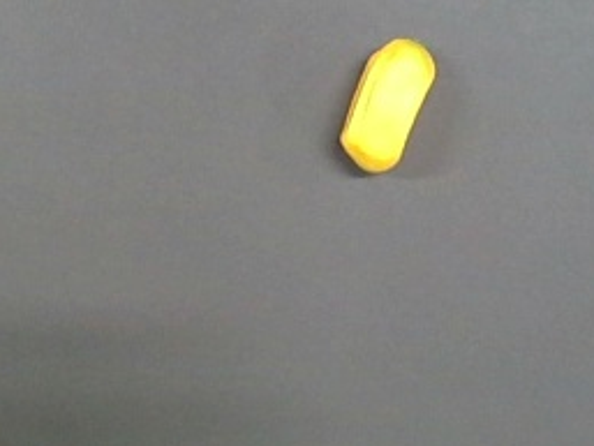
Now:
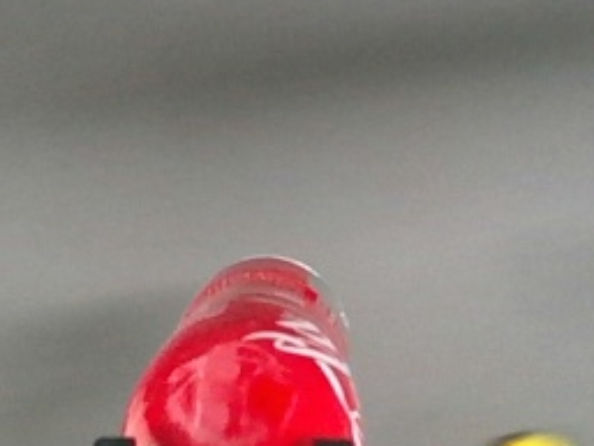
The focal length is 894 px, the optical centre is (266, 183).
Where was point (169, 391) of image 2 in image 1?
moved
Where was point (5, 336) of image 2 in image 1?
out of view
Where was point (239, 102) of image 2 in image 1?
out of view
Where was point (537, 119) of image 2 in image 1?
out of view
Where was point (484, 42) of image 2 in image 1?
out of view
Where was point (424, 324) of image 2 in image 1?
out of view
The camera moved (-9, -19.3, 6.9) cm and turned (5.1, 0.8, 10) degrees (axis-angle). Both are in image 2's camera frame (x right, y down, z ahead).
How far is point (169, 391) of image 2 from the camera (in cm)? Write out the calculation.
Same point in image 1: it moved, so can't triangulate
Depth ≈ 15.7 cm
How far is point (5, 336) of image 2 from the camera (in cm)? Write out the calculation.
Same point in image 1: out of view, so can't triangulate
Depth ≈ 48.5 cm
